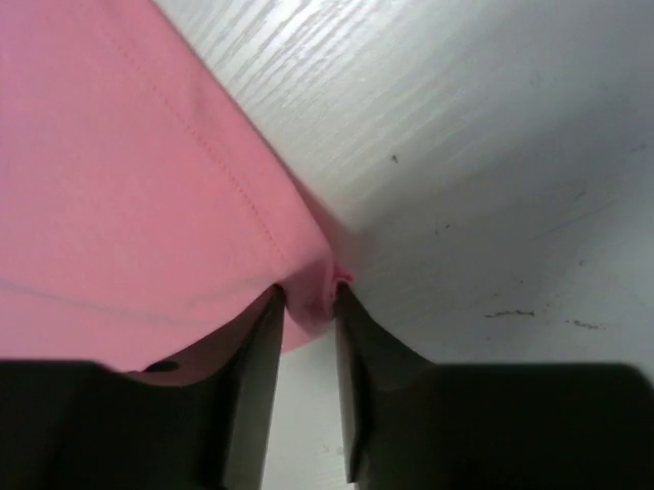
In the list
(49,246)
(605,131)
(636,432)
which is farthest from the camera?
(49,246)

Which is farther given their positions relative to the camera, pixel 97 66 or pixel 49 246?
pixel 49 246

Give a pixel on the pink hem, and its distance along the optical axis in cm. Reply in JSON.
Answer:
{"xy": [312, 291], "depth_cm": 15.0}

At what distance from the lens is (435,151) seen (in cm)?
11.4

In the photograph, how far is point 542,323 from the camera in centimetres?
13.3

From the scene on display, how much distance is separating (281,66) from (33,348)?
0.213m

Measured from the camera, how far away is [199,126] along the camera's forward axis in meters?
0.127

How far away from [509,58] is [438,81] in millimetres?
17

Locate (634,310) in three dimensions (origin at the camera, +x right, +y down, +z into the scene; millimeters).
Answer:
(95, 19, 123)

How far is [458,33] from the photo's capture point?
0.099 m

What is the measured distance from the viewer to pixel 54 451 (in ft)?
0.099

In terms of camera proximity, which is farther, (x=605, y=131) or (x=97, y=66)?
(x=97, y=66)

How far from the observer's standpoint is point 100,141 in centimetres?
14.0

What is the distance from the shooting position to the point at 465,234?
12.5cm

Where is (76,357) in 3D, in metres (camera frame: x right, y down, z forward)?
(-0.136, 0.058, 0.214)

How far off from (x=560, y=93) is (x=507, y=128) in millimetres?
14

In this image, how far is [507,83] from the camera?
0.101 m

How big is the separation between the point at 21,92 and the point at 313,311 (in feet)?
0.426
